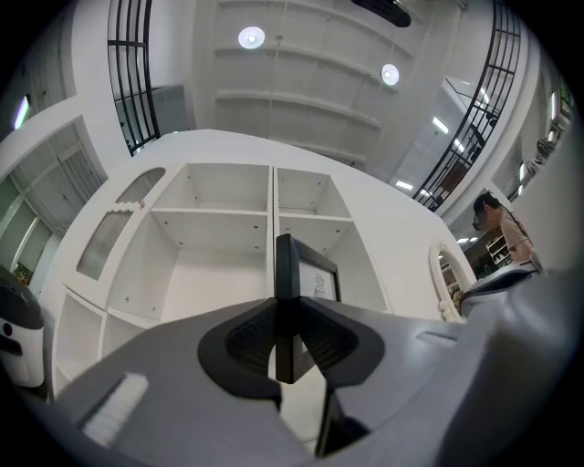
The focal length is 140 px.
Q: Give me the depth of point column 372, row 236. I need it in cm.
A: It's about 77.5 centimeters away.
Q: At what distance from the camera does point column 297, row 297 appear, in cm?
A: It's about 10.3 centimeters away.
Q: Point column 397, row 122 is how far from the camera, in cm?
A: Roughly 314.7 centimeters.
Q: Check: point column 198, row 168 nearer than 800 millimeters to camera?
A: yes
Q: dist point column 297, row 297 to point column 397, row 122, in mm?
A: About 5985 millimeters, straight-line.
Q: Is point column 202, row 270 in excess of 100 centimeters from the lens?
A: no
